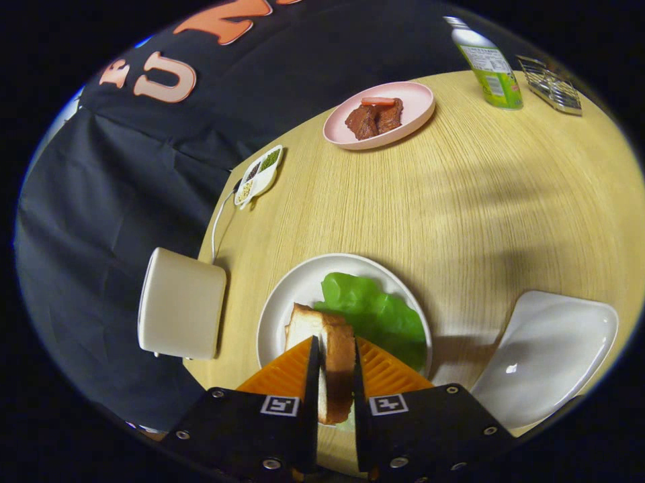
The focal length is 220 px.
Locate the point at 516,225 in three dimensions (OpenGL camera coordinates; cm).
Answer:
(15.9, 1.8, -13.0)

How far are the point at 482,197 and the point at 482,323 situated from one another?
0.411ft

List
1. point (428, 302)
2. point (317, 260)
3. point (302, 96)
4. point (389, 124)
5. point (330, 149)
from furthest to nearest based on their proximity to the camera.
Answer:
1. point (302, 96)
2. point (330, 149)
3. point (389, 124)
4. point (317, 260)
5. point (428, 302)

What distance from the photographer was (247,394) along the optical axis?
0.212 ft

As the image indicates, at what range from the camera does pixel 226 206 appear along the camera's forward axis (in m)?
0.601

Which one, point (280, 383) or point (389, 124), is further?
point (389, 124)

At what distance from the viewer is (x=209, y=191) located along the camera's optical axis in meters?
0.933

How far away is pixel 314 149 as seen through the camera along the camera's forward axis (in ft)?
1.268

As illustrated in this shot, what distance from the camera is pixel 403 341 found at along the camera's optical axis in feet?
0.441

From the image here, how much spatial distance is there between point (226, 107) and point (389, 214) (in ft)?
2.419

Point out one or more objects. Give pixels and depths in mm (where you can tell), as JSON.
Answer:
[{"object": "light wood-grain tabletop", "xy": [436, 202], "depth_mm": 191}, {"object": "wire rack", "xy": [551, 84]}, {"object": "white cord", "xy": [213, 233]}, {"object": "browned crust", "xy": [334, 356], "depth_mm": 102}]

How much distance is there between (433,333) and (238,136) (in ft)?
3.132

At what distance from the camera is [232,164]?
919 mm

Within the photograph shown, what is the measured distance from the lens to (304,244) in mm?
293

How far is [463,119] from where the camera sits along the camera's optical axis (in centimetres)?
19.2

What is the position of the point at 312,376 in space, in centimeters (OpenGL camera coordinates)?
(-0.6, -7.6, -8.9)

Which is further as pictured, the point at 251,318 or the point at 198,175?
the point at 198,175

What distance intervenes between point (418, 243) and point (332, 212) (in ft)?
0.419
